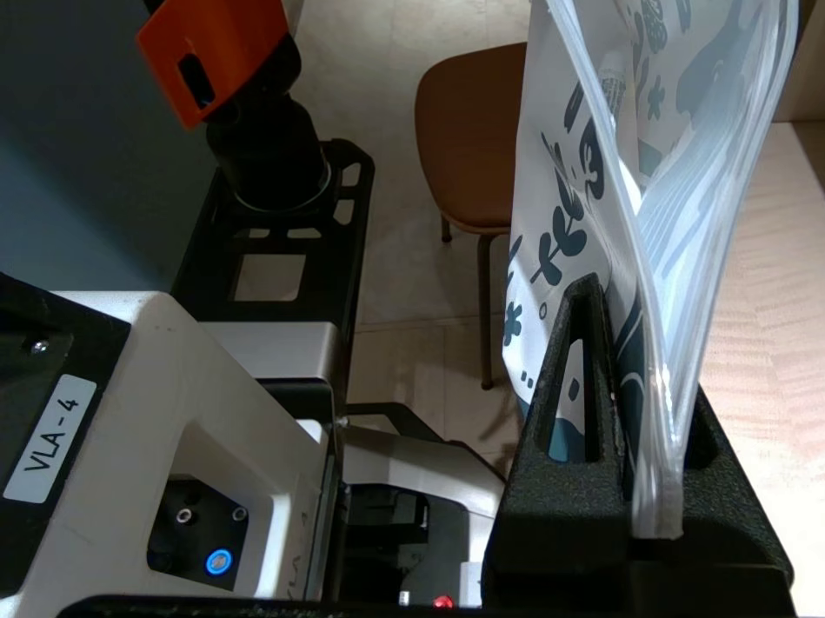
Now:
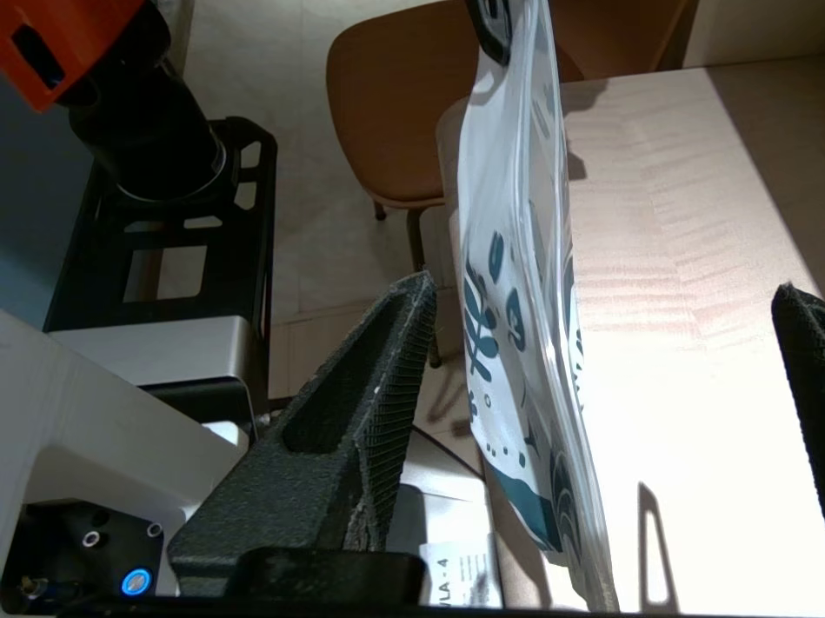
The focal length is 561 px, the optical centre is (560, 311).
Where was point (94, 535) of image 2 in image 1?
[186, 513]
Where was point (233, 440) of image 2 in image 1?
[316, 437]
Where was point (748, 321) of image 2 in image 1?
out of view
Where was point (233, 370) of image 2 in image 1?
[321, 373]
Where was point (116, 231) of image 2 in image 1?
[228, 236]
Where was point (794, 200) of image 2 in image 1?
out of view
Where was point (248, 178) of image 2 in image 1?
[347, 196]
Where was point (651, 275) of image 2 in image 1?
[731, 318]
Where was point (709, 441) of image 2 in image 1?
[782, 485]
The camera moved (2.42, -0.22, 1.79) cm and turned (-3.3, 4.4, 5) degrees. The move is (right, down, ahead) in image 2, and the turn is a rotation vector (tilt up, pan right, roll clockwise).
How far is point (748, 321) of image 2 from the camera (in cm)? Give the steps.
Match in image 1: out of view, so can't triangulate
Depth ≈ 33.0 cm
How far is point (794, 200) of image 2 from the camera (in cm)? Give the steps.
Match in image 1: out of view, so can't triangulate
Depth ≈ 37.7 cm
